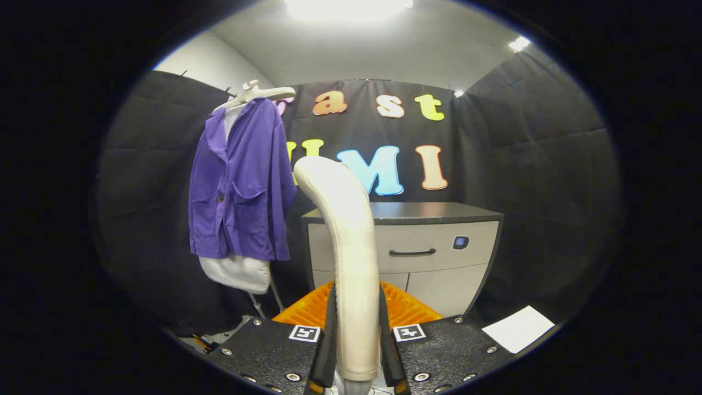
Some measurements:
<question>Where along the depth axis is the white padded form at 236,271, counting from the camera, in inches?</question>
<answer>17.1 in</answer>
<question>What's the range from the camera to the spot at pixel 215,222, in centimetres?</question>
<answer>42.6 cm</answer>
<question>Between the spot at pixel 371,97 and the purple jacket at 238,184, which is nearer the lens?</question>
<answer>the purple jacket at 238,184</answer>
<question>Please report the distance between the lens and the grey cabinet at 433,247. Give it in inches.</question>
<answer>15.5 in</answer>
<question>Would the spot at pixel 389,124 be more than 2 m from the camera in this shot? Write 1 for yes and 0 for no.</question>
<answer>0</answer>
